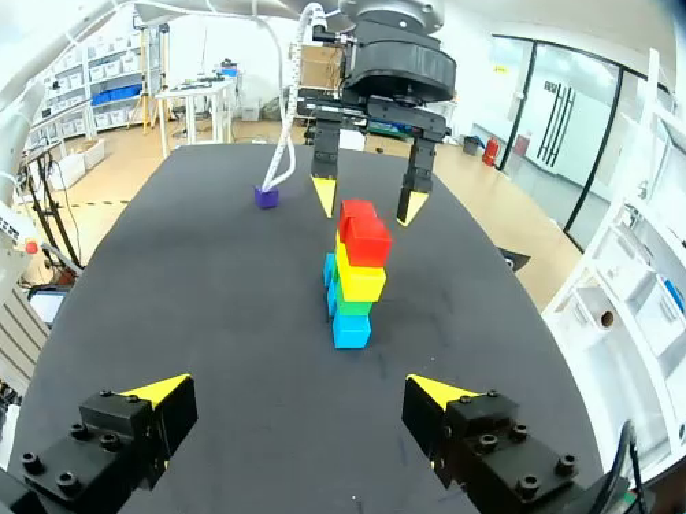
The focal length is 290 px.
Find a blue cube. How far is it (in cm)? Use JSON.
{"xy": [351, 329], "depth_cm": 26.9}
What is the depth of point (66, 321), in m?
0.25
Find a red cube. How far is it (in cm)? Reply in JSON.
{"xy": [370, 243], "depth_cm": 22.6}
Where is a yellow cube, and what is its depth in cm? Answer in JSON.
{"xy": [360, 281], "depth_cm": 23.8}
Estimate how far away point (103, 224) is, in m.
1.60
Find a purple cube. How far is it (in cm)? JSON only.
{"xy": [266, 199], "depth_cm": 45.0}
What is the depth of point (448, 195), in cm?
60.1
